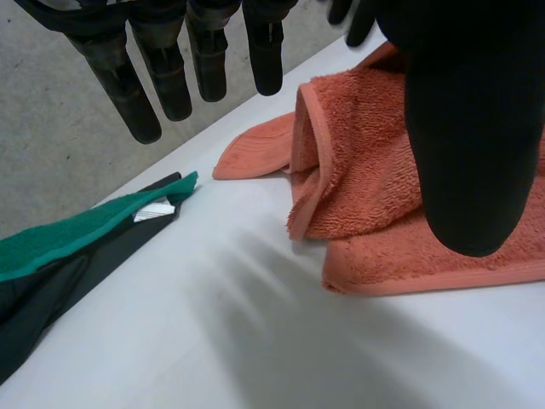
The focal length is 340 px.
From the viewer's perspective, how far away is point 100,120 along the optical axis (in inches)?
24.95

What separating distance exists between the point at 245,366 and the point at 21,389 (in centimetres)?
20.6

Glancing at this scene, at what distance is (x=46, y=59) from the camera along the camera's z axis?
22.50 inches

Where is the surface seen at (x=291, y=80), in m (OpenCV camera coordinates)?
(0.039, -0.269, 0.708)

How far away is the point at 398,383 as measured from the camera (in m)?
0.151

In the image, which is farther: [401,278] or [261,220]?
[261,220]

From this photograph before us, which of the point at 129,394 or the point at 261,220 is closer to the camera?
the point at 129,394

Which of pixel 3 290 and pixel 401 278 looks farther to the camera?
pixel 3 290

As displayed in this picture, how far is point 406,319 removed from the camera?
0.563 feet

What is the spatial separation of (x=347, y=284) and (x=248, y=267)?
3.35 inches

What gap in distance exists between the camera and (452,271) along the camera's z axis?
0.185 m

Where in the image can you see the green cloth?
(68, 233)

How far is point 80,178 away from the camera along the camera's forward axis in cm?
64.0

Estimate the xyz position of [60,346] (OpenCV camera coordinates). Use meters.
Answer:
(-0.185, 0.121, 0.288)

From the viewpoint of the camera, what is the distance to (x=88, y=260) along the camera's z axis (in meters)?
0.358

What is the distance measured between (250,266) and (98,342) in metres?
0.139

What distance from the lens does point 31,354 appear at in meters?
0.298

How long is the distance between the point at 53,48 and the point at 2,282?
0.451 meters

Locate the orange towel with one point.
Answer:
[374,171]
